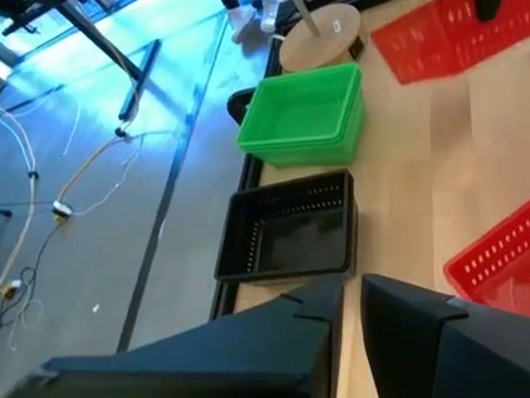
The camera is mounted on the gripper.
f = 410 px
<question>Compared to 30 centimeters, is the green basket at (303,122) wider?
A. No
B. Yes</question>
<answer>A.</answer>
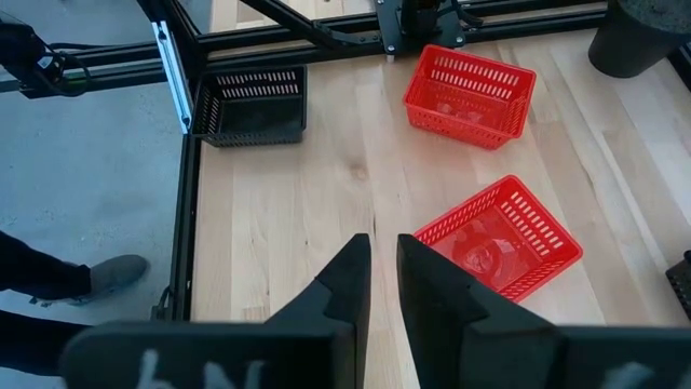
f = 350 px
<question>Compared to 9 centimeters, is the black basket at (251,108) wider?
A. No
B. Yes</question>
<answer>B.</answer>
